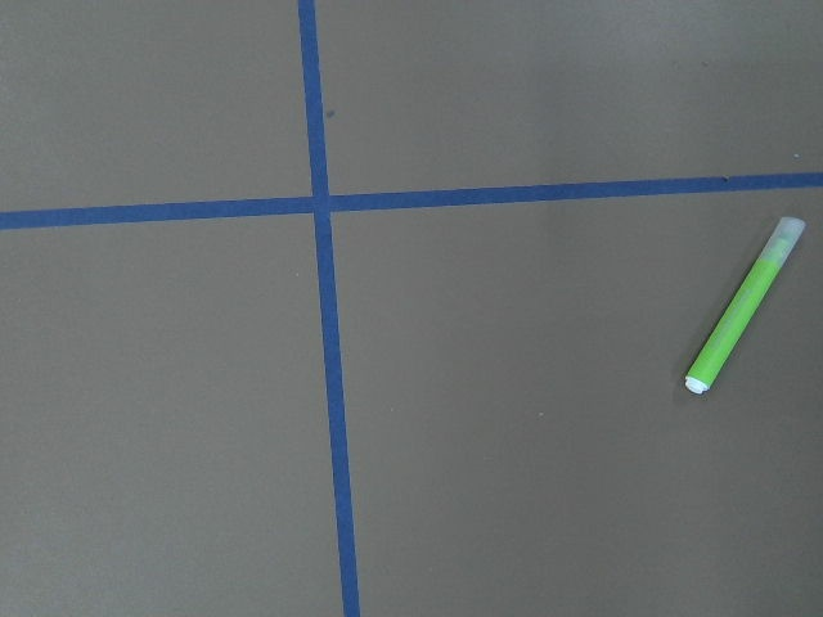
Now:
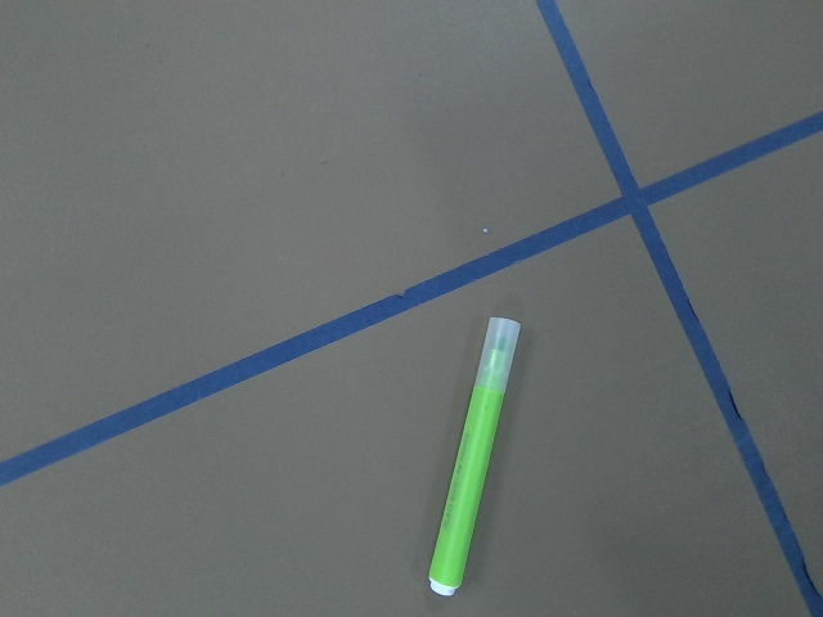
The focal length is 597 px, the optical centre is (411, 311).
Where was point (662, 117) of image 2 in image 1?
out of view
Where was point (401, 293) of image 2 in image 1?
[727, 177]
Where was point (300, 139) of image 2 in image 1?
[695, 42]
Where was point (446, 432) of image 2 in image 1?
[725, 285]
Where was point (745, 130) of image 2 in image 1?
out of view
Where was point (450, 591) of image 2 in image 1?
[702, 389]
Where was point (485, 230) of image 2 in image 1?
[796, 155]
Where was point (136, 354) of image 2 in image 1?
[541, 151]
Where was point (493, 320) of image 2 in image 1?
[784, 219]
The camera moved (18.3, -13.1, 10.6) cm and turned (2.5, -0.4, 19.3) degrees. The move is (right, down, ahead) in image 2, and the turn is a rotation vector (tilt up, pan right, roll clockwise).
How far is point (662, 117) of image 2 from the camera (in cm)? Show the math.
Match in image 1: out of view, so can't triangulate
Estimated depth ≈ 32.3 cm
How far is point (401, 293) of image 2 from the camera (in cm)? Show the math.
Match in image 1: (727, 177)
Lens distortion: small
With the camera's turn undone = (727, 177) rotated by (-2.5, 0.4, -19.3) degrees = (671, 107)
Shift in x = 671 − 401 = 270 px
Pixels from centre = 671 − 411 = 260 px
Depth = (focal length × move right − pixels from centre × move ahead) ÷ shift = (597 × 18.3 − 260 × 10.6) ÷ 270 = (10925.1 − 2756) ÷ 270 = 8169.1 ÷ 270 = 30.3 cm
